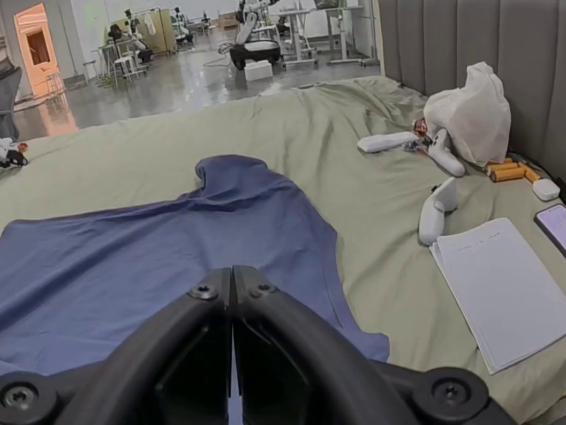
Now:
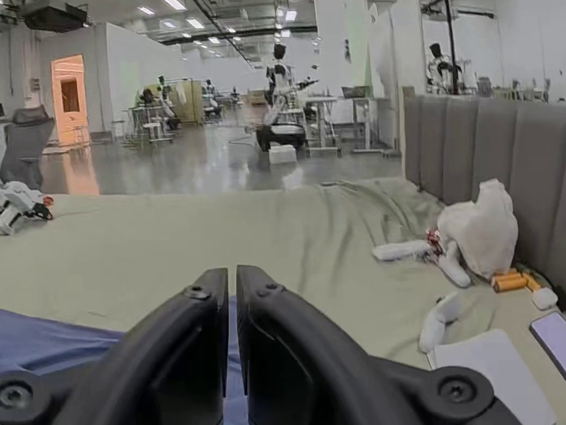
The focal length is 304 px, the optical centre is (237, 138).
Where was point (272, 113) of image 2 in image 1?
[245, 31]
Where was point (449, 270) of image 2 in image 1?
[441, 159]
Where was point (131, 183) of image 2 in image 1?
[109, 119]
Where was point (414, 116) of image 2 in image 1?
[389, 11]
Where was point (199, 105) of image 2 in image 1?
[170, 34]
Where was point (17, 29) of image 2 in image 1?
out of view
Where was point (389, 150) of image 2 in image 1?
[367, 59]
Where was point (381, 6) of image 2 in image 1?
out of view
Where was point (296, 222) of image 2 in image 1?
[275, 124]
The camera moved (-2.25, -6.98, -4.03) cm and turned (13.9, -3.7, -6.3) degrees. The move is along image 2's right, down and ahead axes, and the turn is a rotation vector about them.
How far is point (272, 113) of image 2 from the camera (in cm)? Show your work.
Same point in image 1: (245, 31)
Lens distortion: small
Without the rotation = (245, 31) rotated by (-13.9, 3.7, 6.3) degrees = (271, 111)
Parallax in y = 111 - 113 = -2 px, too small to triangulate
Estimated depth ~ 440.6 cm
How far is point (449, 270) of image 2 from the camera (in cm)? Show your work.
Same point in image 1: (441, 159)
Lens distortion: too large to triangulate
Estimated depth ~ 50.8 cm
